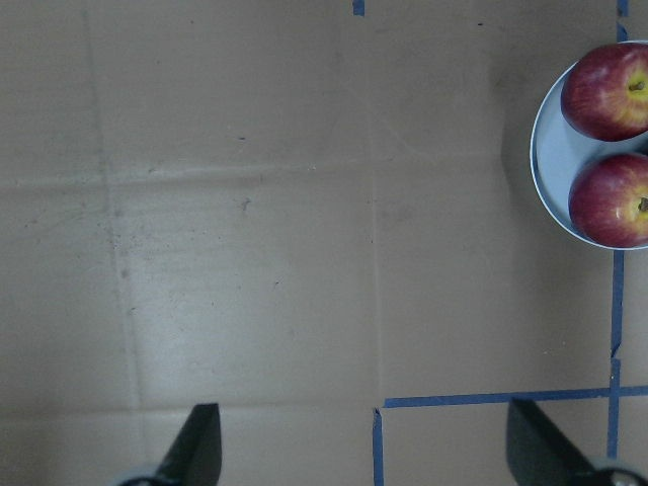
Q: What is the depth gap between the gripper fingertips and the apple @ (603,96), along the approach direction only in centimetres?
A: ~22.2 cm.
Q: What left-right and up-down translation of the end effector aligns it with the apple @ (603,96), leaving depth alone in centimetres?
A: Right by 20.2 cm and up by 15.1 cm.
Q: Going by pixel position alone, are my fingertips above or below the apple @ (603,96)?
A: Below.
